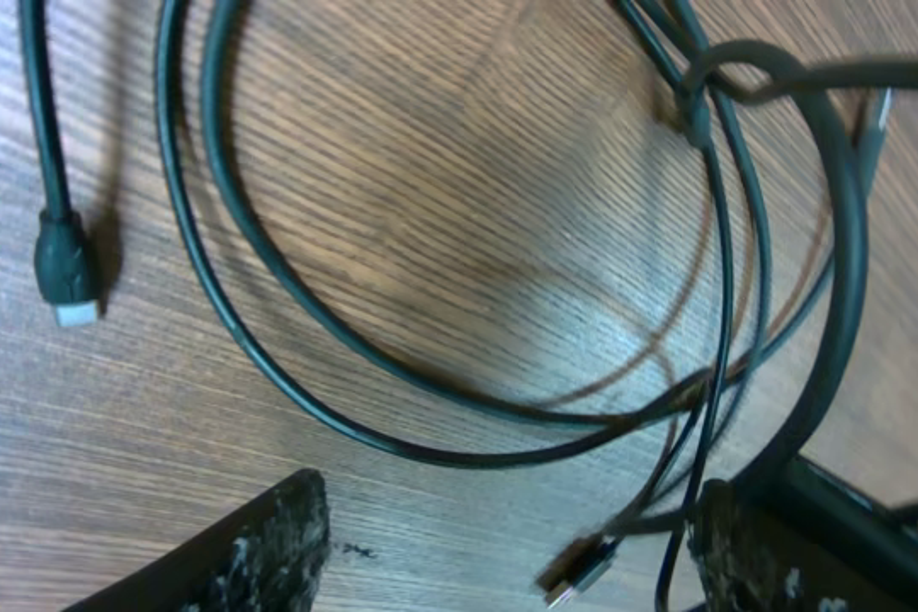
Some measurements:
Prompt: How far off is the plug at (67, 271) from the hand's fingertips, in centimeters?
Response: 10.2

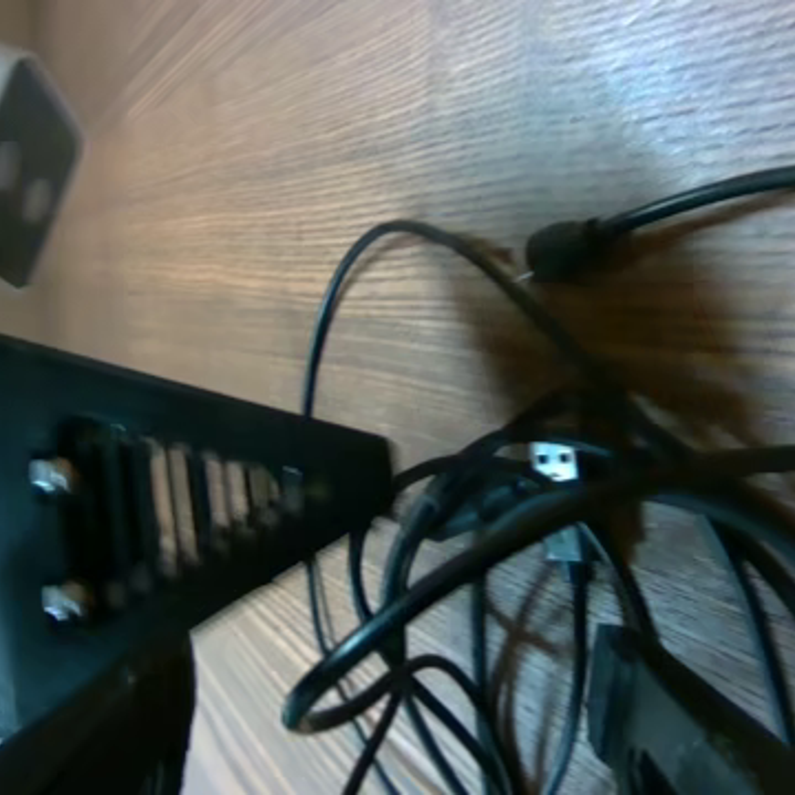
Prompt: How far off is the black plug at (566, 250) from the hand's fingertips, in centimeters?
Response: 9.7

